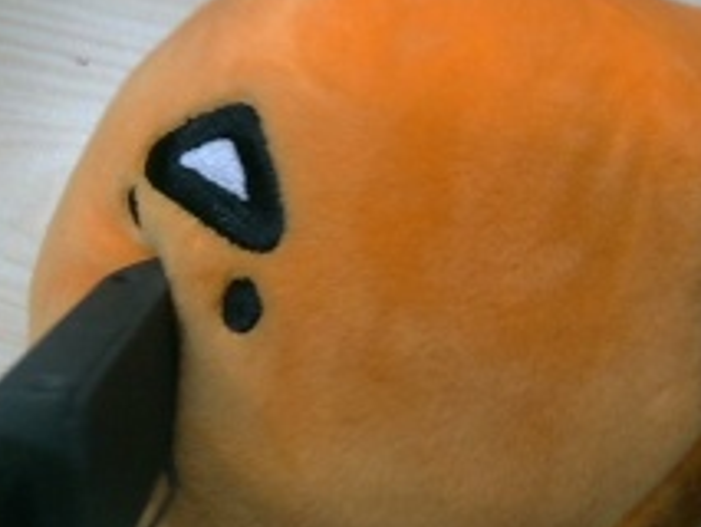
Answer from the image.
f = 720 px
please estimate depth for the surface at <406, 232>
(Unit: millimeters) It's 75 mm away.
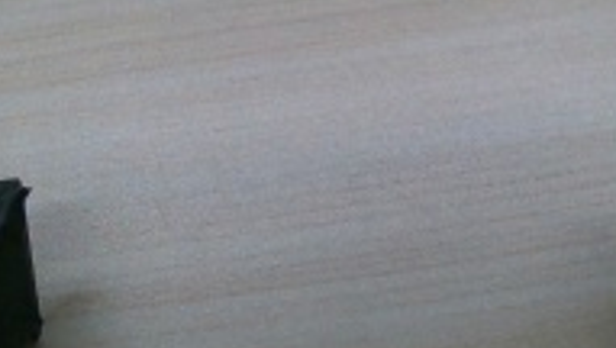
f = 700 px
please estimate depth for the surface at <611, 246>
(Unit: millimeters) It's 105 mm away.
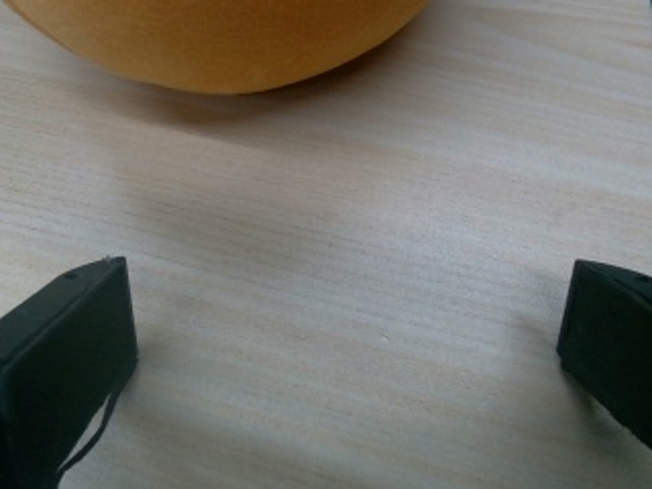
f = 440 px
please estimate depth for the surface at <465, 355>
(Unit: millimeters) It's 100 mm away.
